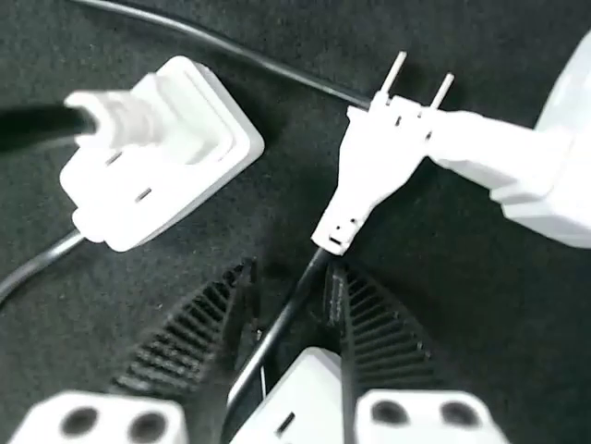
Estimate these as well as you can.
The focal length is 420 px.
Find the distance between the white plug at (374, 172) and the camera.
9.7 cm

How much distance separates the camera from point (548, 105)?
9.7 cm

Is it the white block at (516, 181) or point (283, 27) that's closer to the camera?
the white block at (516, 181)

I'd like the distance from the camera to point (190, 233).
12.0 cm

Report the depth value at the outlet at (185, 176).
10.2 cm

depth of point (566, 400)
11.0 cm

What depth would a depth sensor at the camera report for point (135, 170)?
10.4 cm

